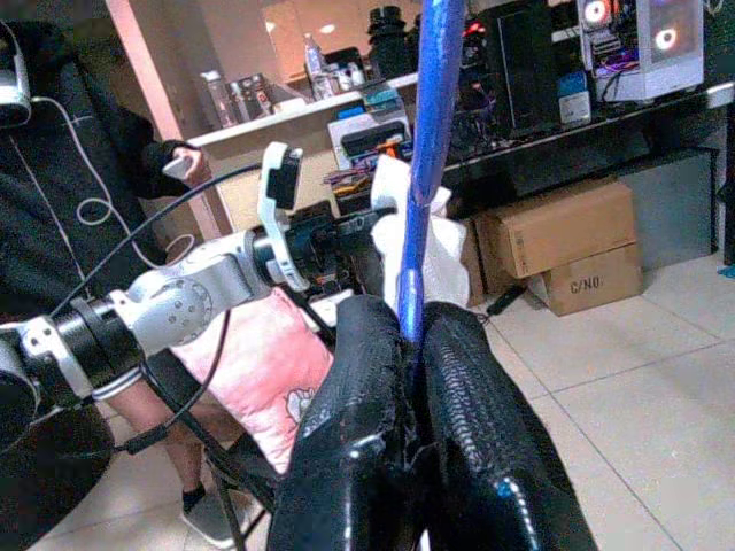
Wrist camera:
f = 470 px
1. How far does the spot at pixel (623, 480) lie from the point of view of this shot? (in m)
1.026
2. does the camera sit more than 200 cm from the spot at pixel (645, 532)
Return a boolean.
False
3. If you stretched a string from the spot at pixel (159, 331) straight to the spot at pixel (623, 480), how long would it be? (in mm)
1076
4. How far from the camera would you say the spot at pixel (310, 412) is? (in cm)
6.6
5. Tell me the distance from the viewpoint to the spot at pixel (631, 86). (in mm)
1501
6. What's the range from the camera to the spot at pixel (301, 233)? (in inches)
15.5
